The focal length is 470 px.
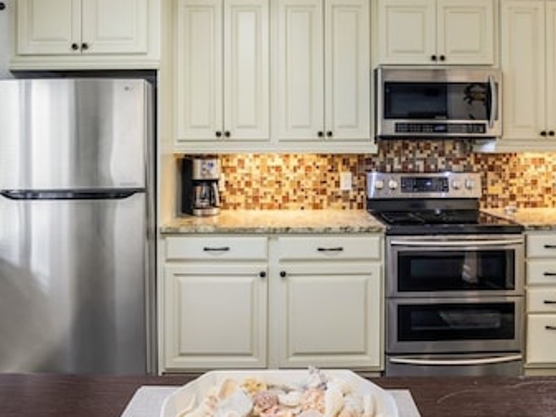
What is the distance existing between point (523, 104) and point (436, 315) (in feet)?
4.51

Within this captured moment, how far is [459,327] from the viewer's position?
8.49 feet

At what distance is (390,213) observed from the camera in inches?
117

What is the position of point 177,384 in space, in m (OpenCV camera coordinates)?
(-0.23, 0.40, 1.15)

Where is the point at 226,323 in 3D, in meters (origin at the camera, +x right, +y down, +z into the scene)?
(-0.27, 0.60, 2.63)

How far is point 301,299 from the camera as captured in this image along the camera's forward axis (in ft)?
8.59

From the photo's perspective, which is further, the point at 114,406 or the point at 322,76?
the point at 322,76

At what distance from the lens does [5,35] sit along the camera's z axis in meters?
2.49

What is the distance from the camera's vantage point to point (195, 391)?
98 cm

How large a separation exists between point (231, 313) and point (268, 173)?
0.93m

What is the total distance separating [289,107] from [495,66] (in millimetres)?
1279

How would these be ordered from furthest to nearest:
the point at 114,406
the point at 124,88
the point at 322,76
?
the point at 322,76 → the point at 124,88 → the point at 114,406

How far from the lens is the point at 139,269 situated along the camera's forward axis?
2462 millimetres

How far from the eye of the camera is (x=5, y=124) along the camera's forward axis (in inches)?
92.0

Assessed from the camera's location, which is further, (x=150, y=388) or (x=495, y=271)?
(x=495, y=271)

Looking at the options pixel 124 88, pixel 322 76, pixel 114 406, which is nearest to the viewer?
pixel 114 406

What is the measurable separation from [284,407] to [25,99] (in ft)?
6.80

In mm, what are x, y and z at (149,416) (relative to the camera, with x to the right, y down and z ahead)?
(-249, 398, 985)

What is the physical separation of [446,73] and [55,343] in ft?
8.42

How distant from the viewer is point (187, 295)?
2623mm

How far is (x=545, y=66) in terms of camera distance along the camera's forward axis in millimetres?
2748

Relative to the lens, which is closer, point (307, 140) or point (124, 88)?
point (124, 88)

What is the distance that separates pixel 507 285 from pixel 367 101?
1288 millimetres
